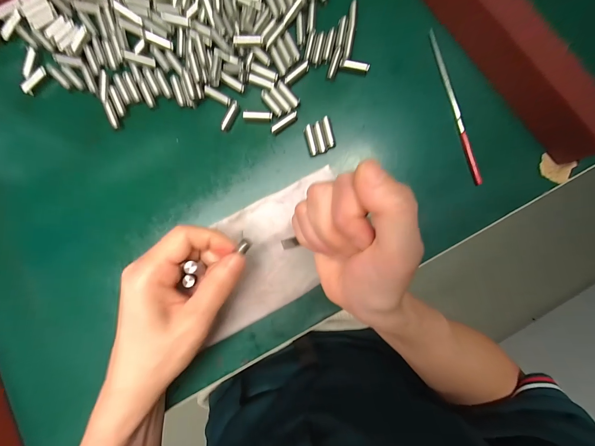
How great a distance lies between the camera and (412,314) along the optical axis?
0.16m

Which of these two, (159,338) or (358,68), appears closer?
(159,338)

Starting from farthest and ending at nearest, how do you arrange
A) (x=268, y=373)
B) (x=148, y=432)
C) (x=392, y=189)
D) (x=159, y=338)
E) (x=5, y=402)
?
(x=268, y=373) > (x=5, y=402) > (x=148, y=432) > (x=159, y=338) > (x=392, y=189)

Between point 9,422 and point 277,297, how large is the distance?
24.2 centimetres

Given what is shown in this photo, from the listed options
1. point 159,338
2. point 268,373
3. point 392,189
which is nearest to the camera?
point 392,189

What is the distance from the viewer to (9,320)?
23.6 centimetres

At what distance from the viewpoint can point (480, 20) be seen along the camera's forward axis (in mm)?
207

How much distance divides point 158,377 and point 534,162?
0.33m

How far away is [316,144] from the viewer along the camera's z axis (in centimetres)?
21.9

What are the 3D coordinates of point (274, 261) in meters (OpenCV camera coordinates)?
(-0.019, 0.032, 0.219)

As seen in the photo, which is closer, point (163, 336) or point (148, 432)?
point (163, 336)

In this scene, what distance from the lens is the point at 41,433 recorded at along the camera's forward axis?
0.752ft

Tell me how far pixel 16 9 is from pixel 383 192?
34.1 centimetres

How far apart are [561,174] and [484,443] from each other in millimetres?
219

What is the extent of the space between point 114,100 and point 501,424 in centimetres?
38.8

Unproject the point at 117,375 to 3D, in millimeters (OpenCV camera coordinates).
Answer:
(-104, 88, 152)

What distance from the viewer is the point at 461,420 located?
0.640 feet

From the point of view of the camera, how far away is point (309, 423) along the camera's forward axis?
8.08 inches

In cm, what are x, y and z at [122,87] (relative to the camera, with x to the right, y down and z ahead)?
(-14.9, -11.5, 22.3)

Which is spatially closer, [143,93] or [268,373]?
[143,93]

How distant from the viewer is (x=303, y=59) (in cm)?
22.1

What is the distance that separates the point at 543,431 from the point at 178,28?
400 mm

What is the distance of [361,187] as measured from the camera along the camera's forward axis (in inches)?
4.81
